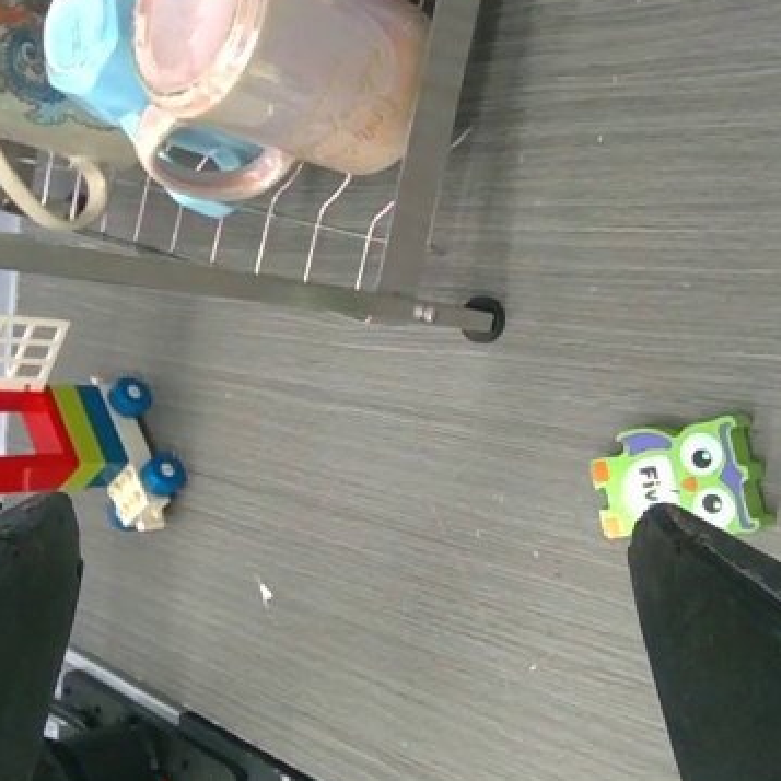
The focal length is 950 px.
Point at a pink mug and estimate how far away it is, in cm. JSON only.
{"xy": [276, 44], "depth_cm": 37.0}
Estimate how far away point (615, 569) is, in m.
0.442
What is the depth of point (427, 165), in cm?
43.7
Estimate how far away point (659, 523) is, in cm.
13.6
